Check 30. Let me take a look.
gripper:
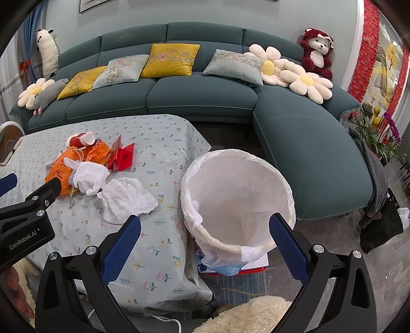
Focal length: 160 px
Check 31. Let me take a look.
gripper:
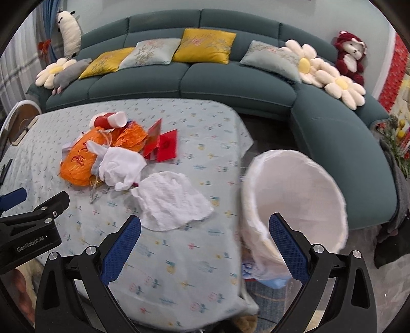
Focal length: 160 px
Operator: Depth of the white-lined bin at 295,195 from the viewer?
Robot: Estimated at 0.385 m.
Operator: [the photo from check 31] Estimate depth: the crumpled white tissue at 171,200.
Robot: Roughly 0.256 m.
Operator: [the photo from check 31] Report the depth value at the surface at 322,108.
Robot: Roughly 0.652 m.
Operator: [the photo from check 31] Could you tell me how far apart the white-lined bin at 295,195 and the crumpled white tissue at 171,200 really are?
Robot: roughly 0.327 m
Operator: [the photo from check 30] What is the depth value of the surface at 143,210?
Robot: Roughly 0.297 m from the viewpoint.
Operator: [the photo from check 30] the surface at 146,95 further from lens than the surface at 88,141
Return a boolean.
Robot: True
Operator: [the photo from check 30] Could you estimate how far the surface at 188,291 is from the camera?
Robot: Maybe 0.222 m.
